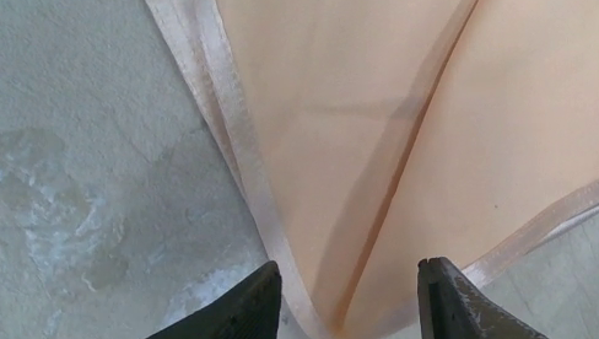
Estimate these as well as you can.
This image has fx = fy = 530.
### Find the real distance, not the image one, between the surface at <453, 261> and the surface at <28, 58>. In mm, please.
Around 168 mm

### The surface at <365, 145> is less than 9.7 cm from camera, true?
No

